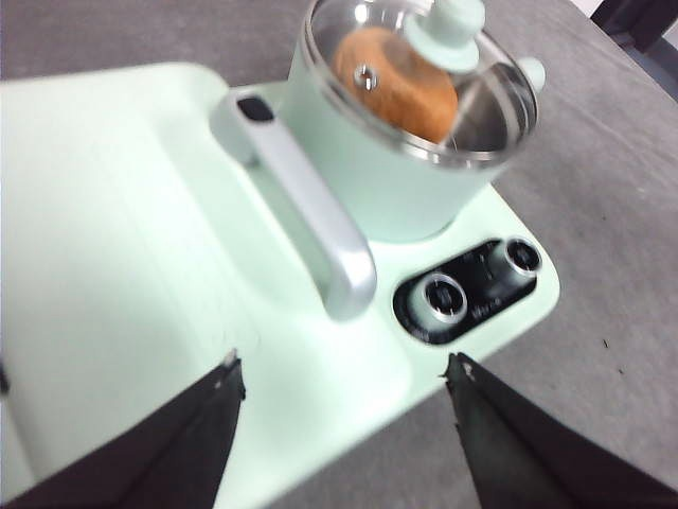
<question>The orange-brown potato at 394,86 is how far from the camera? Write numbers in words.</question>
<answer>Twelve inches</answer>
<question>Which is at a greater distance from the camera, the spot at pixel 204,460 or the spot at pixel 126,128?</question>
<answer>The spot at pixel 126,128</answer>
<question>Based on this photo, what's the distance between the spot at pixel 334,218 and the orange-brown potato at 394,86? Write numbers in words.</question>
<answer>Four inches</answer>
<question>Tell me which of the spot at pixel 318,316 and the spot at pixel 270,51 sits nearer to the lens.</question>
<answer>The spot at pixel 318,316</answer>
